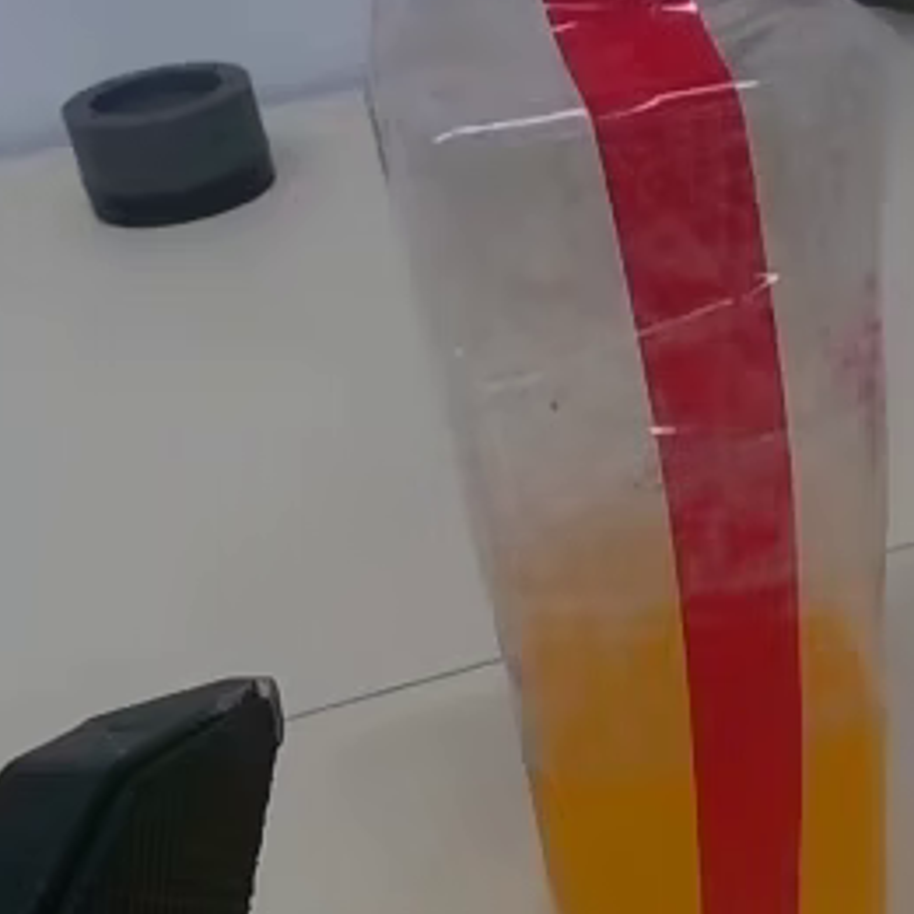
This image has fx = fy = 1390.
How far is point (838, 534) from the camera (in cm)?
13.8
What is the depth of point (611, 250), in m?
0.12
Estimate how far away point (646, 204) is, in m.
0.12
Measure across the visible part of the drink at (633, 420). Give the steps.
True size ~ 4.2 cm
Opposite edges: (452, 429), (885, 408)
Size in pixels = sqrt((885 - 452)**2 + (429 - 408)**2) = 434 px
